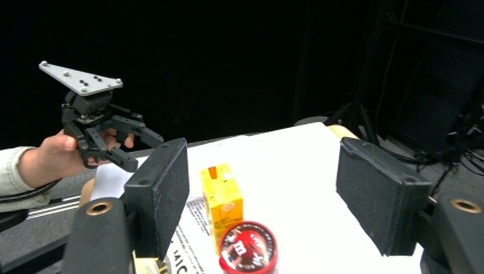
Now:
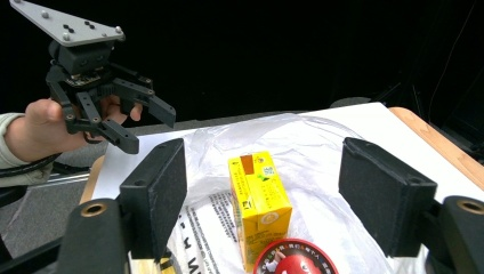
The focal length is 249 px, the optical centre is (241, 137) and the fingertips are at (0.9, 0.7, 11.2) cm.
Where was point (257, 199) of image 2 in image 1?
[220, 194]
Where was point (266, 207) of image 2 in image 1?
[226, 199]
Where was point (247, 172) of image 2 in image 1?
[212, 178]
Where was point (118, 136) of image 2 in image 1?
[122, 159]
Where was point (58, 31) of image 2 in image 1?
[76, 85]
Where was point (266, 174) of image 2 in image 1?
[226, 178]
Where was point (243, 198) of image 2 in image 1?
[210, 194]
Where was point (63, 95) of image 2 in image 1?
[78, 130]
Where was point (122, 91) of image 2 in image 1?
[119, 125]
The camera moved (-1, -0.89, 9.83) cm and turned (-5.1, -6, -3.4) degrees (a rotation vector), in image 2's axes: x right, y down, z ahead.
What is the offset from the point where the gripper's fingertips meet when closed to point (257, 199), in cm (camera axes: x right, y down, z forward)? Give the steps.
Same point in image 1: (220, 194)
Lens distortion: small
Without the rotation = (220, 194) rotated by (5.1, 6, 3.4) degrees = (244, 170)
Disparity in y = 170 - 199 = -29 px
Pixels from centre = 170 - 137 = 33 px
Depth = (focal length · move down - pixels from centre · move ahead) / disparity = (249 · (-0.89) - 33 · 9.83) / (-29) = (-221.61 - 324.39) / (-29) = -546 / (-29) = 18.8 cm
Right of the camera = (x - centre x) · depth / focal length = (257 - 241) · 18.8 / 249 = 1.2 cm
Down from the camera = (y - centre y) · depth / focal length = (199 - 137) · 18.8 / 249 = 4.7 cm
Offset = (right, down, depth) - fingertips = (1.2, 4.7, 18.8) - (0.9, 0.7, 11.2) = (0.3, 4.0, 7.6) cm
Is that point where the fingertips would close? no
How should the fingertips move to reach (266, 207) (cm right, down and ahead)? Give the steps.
Same point in image 1: (226, 199)
Lens distortion: small
Without the rotation = (226, 199) rotated by (5.1, 6, 3.4) degrees = (249, 176)
Disparity in y = 176 - 207 = -31 px
Pixels from centre = 176 - 137 = 39 px
Depth = (focal length · move down - pixels from centre · move ahead) / disparity = (249 · (-0.89) - 39 · 9.83) / (-31) = (-221.61 - 383.37) / (-31) = -604.98 / (-31) = 19.5 cm
Right of the camera = (x - centre x) · depth / focal length = (266 - 241) · 19.5 / 249 = 2.0 cm
Down from the camera = (y - centre y) · depth / focal length = (207 - 137) · 19.5 / 249 = 5.5 cm
Offset = (right, down, depth) - fingertips = (2.0, 5.5, 19.5) - (0.9, 0.7, 11.2) = (1.1, 4.8, 8.3) cm
Is that point where the fingertips would close? no
